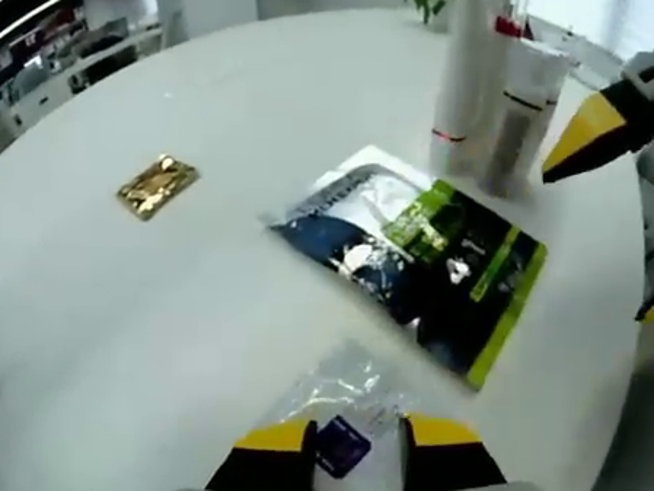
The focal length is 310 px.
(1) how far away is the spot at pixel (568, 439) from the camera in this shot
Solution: ~9.8cm.
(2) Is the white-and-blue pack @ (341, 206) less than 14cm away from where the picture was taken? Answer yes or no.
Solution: No.
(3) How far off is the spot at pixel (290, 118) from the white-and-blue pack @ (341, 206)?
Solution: ~15.1cm.
